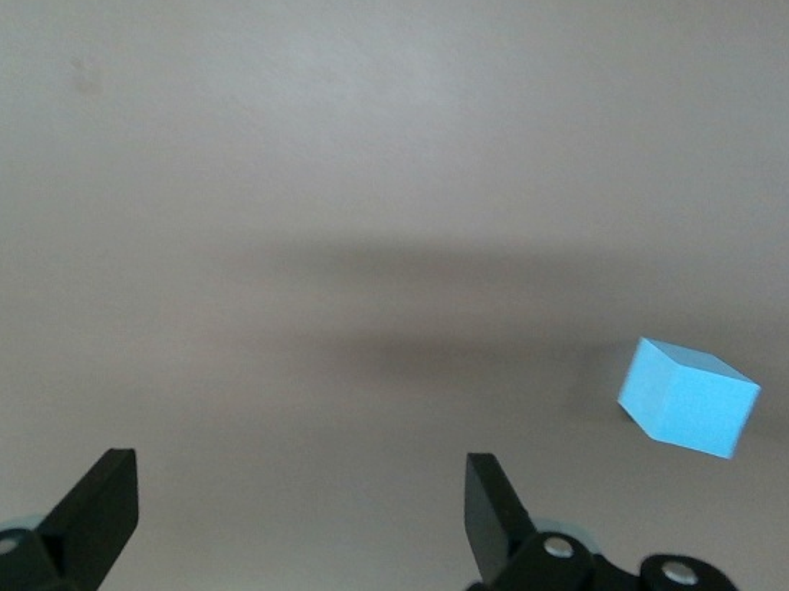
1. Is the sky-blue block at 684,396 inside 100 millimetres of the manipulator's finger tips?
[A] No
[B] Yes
[A] No
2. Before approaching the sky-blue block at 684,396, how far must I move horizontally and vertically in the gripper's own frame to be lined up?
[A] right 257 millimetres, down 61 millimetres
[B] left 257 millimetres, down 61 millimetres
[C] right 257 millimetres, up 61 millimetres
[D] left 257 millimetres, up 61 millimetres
[A] right 257 millimetres, down 61 millimetres
